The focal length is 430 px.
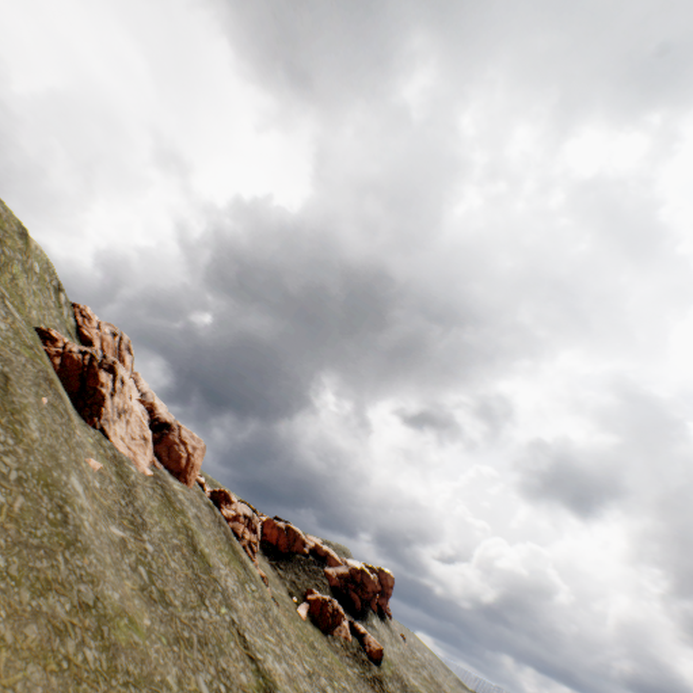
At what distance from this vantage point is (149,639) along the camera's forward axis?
2629cm

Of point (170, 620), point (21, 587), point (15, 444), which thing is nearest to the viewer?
point (21, 587)

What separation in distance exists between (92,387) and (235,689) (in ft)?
96.1

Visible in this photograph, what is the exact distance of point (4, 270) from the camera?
41.7m

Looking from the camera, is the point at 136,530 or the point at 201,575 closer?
the point at 136,530

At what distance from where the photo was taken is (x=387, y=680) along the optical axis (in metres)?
58.5

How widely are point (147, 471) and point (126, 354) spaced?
31.0m

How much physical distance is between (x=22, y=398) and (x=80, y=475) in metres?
6.95

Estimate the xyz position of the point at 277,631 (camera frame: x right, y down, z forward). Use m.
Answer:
(-7.22, 28.71, 44.03)

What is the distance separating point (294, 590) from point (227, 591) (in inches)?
1049

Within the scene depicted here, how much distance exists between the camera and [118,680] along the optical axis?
852 inches

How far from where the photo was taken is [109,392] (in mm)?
44062

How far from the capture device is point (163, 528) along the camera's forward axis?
126 ft

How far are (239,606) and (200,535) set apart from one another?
8.14 metres

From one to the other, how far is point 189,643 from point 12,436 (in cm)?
1834

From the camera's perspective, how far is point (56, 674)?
61.0 feet

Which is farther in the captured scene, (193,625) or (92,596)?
(193,625)

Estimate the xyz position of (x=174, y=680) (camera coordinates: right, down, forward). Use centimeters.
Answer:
(-1038, 1983, 2565)

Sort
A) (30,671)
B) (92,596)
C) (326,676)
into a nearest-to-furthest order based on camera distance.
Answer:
(30,671)
(92,596)
(326,676)

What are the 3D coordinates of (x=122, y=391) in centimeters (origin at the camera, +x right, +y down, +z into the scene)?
(-2500, 495, 4676)

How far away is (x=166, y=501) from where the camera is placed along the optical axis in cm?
4290

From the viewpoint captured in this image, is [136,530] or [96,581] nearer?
[96,581]

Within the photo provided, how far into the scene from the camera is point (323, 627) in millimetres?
58754
